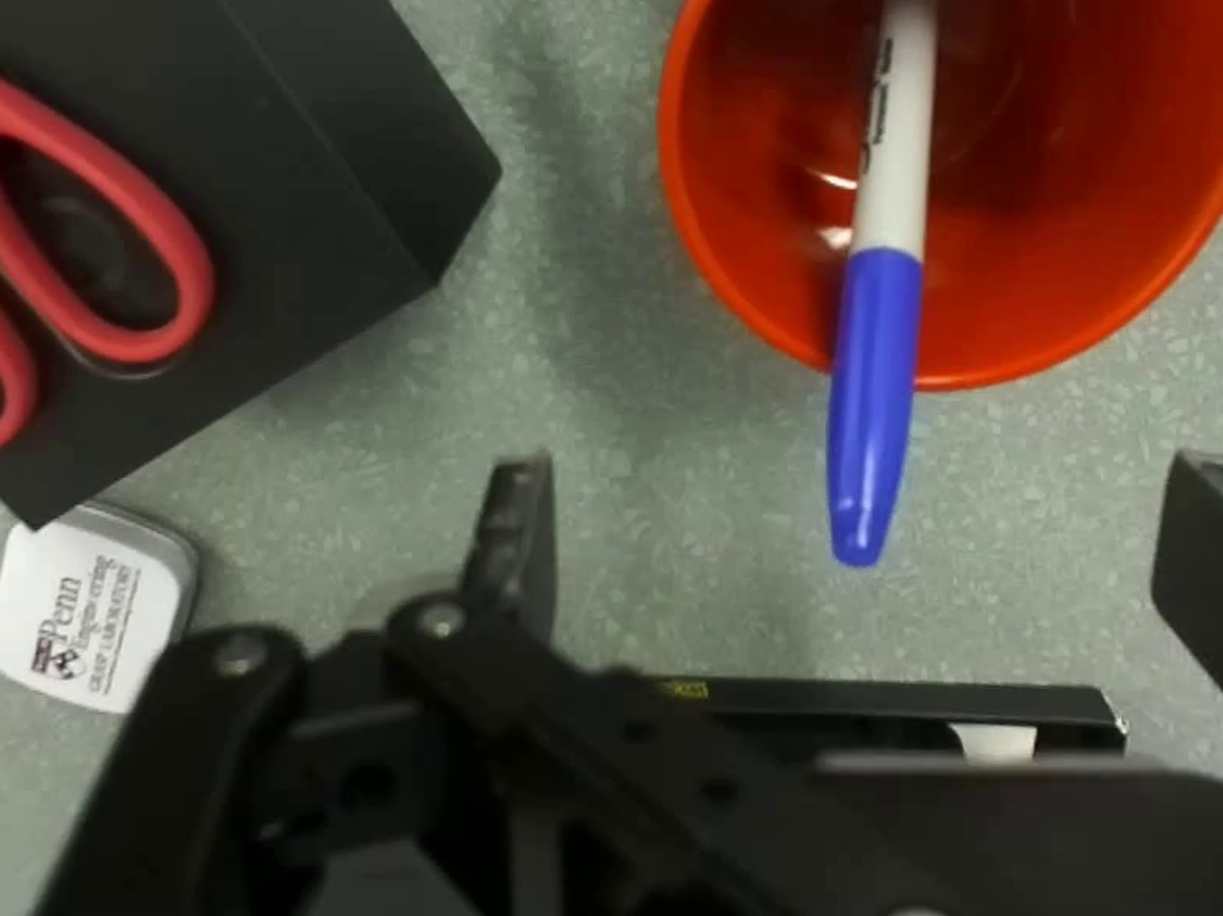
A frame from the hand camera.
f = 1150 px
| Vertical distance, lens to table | 26 centimetres. |
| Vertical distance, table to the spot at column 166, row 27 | 8 centimetres. |
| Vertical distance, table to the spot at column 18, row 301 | 8 centimetres. |
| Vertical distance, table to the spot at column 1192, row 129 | 7 centimetres. |
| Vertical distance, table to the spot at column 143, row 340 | 9 centimetres. |
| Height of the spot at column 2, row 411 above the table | 8 centimetres. |
